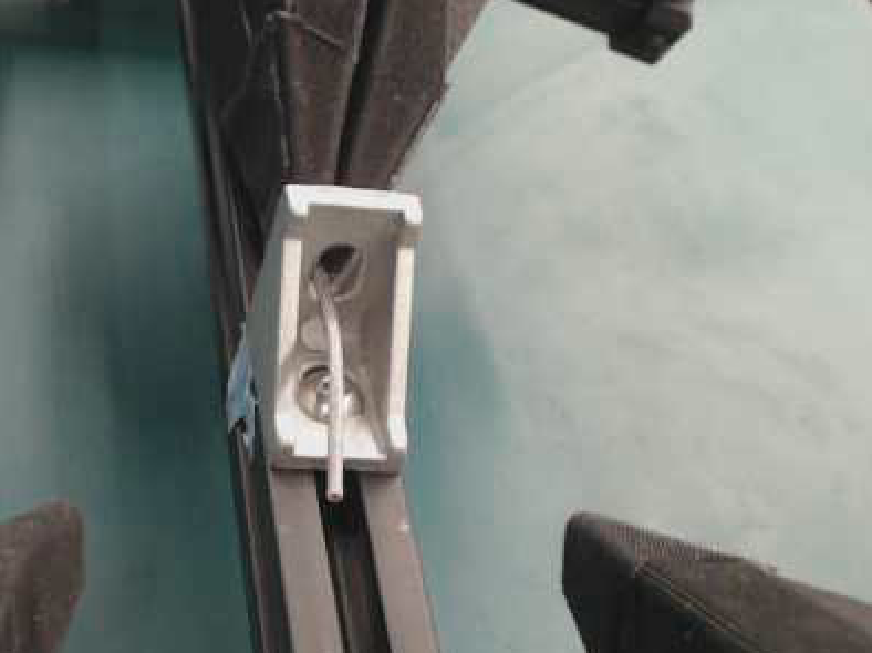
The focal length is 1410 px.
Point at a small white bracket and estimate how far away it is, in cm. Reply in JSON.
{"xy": [339, 244], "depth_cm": 19.3}
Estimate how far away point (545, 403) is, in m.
0.266
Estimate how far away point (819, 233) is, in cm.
32.2
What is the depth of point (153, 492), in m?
0.233
